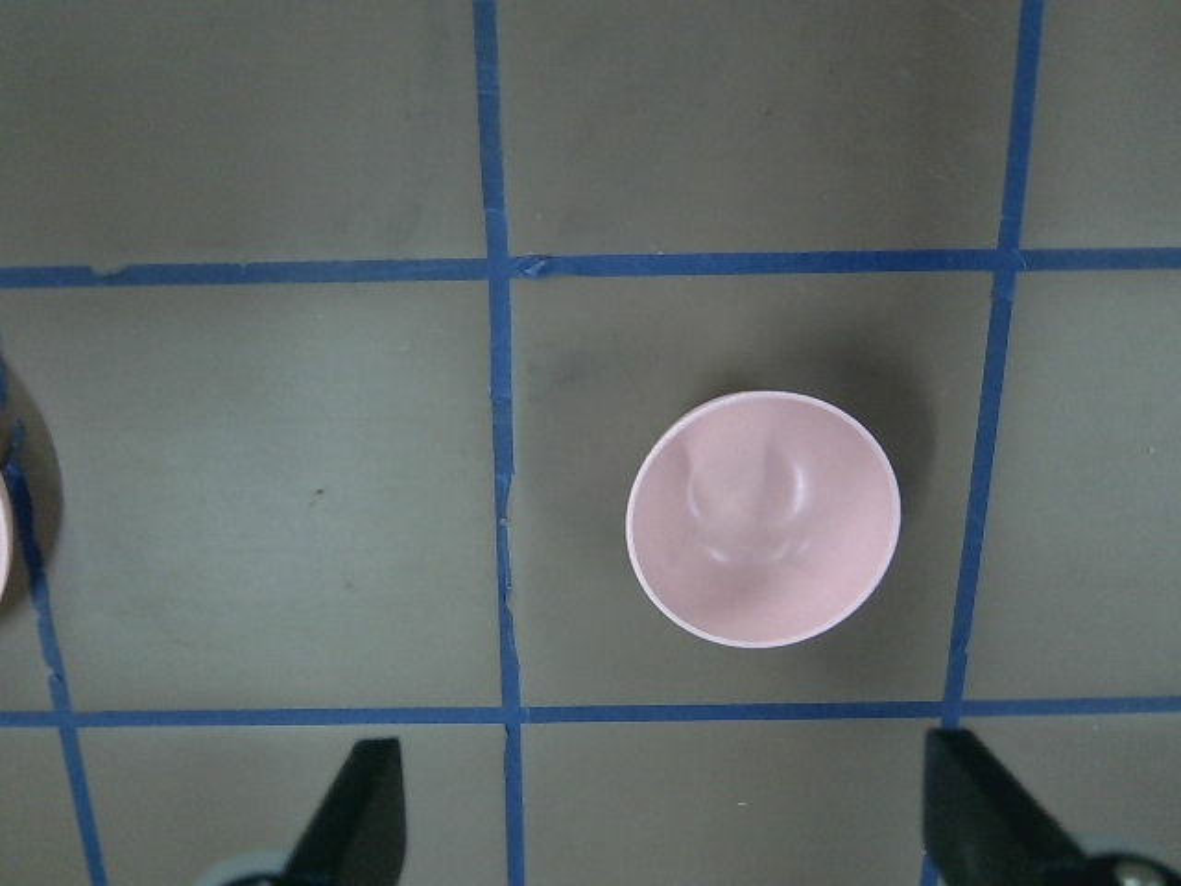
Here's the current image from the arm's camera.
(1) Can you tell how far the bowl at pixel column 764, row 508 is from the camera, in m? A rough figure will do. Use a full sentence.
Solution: The camera sees the bowl at pixel column 764, row 508 at a depth of 0.42 m.
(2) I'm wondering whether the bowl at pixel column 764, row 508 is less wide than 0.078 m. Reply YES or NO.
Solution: NO
